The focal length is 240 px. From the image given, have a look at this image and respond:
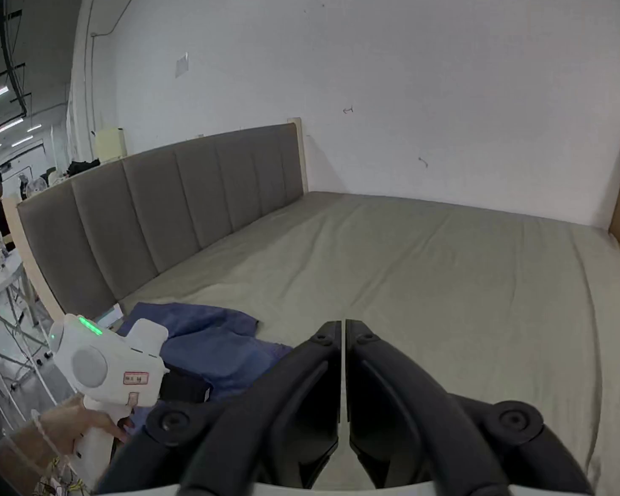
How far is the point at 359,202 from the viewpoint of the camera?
0.969m

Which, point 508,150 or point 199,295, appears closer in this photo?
point 199,295

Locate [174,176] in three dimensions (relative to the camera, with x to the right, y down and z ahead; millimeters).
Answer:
(-407, -200, 628)

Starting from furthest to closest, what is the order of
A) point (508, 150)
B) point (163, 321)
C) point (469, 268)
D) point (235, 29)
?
point (235, 29)
point (508, 150)
point (469, 268)
point (163, 321)

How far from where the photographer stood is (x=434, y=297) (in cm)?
43.4

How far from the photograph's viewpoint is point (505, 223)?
640 mm

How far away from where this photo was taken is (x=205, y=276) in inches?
24.12

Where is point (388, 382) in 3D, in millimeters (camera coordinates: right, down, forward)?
(23, 42, 65)

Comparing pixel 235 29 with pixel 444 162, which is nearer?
pixel 444 162

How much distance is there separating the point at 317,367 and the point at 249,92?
1436mm

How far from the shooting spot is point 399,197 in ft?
3.220

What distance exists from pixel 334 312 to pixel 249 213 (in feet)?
1.939

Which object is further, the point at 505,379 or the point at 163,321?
the point at 163,321

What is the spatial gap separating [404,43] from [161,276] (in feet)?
3.865

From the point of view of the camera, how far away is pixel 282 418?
5.6cm

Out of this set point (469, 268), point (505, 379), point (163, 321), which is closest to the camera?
point (505, 379)

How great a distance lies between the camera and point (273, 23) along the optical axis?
86.3 centimetres

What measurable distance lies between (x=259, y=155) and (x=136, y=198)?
0.498 meters

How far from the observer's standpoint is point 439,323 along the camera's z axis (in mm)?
375

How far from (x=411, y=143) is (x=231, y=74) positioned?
3.693 feet

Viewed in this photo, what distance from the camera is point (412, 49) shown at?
64.3 centimetres

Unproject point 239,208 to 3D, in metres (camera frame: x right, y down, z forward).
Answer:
(-0.262, -0.140, 0.864)

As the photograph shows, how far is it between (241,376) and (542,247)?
81.8cm
